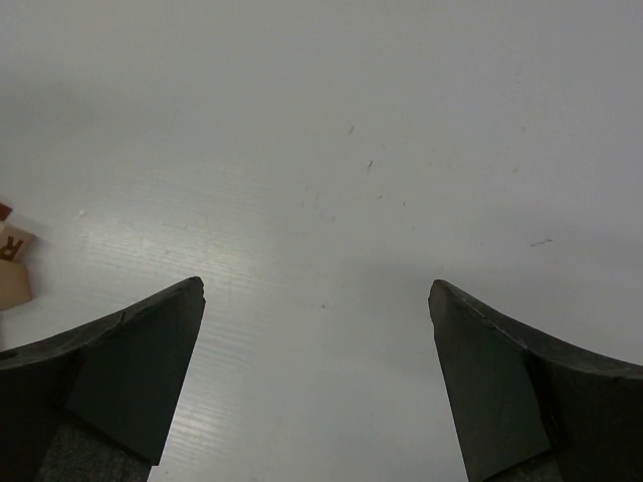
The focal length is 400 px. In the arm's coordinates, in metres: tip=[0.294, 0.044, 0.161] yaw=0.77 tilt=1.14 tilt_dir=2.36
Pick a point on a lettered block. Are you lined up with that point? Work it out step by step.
Lettered block: at (16, 240)
Where the gripper would land, going straight down: (330, 316)
Error right in the image ~ -0.243 m
Error up in the image ~ 0.054 m
Image right, in the arm's axes = (cos(yaw), sin(yaw)) = (cos(0.77), sin(0.77)) = (0.718, 0.696)
Image up, in the arm's axes = (-sin(yaw), cos(yaw)) = (-0.696, 0.718)
Move = error right * image right + error up * image up = -0.243 * (0.718, 0.696) + 0.054 * (-0.696, 0.718) = (-0.212, -0.130) m
Target = tip + move = (0.294, 0.044) + (-0.212, -0.130) = (0.082, -0.086) m
Length of the move = sqrt((-0.212)**2 + (-0.130)**2) = 0.249 m
Lined up (within 0.02 m)? 0.249 >= 0.02, so no
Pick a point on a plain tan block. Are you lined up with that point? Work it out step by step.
Plain tan block: at (14, 276)
Where the gripper would land, going straight down: (330, 316)
Error right in the image ~ -0.239 m
Error up in the image ~ 0.025 m
Image right, in the arm's axes = (cos(yaw), sin(yaw)) = (cos(0.77), sin(0.77)) = (0.718, 0.696)
Image up, in the arm's axes = (-sin(yaw), cos(yaw)) = (-0.696, 0.718)
Move = error right * image right + error up * image up = -0.239 * (0.718, 0.696) + 0.025 * (-0.696, 0.718) = (-0.189, -0.148) m
Target = tip + move = (0.294, 0.044) + (-0.189, -0.148) = (0.105, -0.104) m
Length of the move = sqrt((-0.189)**2 + (-0.148)**2) = 0.240 m
Lined up (within 0.02 m)? 0.240 >= 0.02, so no
